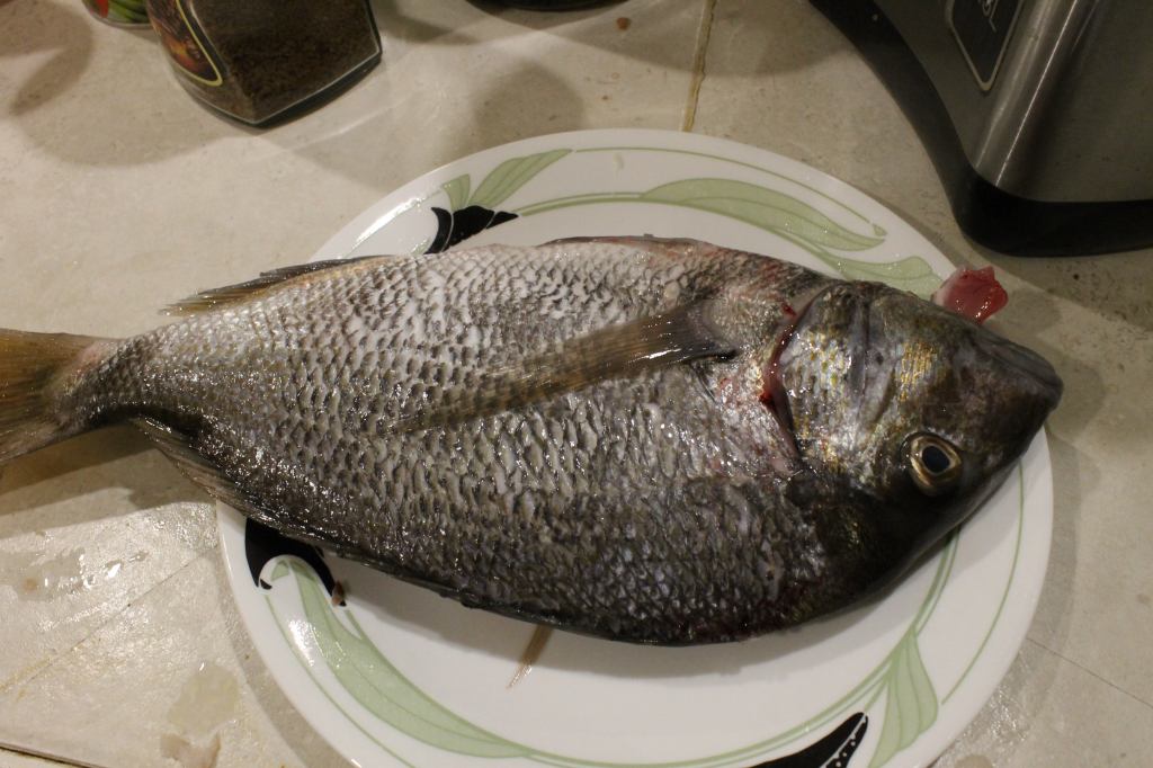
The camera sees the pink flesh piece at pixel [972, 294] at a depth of 350 mm.
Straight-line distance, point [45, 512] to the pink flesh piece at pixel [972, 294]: 333 mm.
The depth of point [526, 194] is 411 mm.
